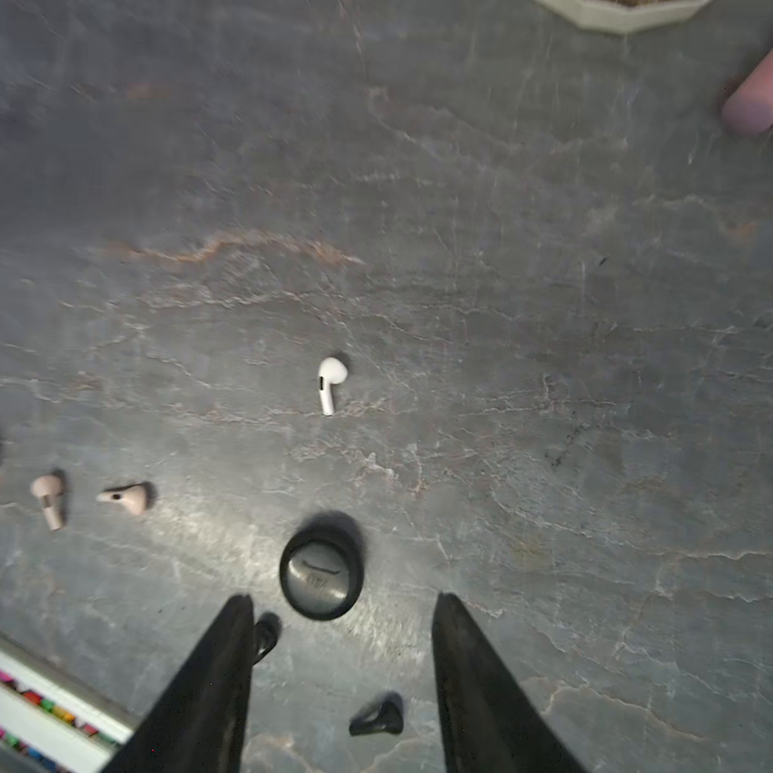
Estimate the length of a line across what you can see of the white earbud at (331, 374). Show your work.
Actual size: about 2.6 cm
Edges: (321, 402), (338, 359)
Size in pixels = sqrt((338 - 321)^2 + (402 - 359)^2) = 46 px
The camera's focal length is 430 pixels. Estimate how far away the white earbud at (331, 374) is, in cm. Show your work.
Distance = focal length * actual size / size in pixels = 430 * 2.6 / 46 = 24.3 cm
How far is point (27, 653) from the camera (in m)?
0.280
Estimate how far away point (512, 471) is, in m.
0.257
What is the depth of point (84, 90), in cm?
29.6
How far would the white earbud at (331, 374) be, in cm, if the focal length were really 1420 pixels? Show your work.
Distance = focal length * actual size / size in pixels = 1420 * 2.6 / 46 = 80.3 cm
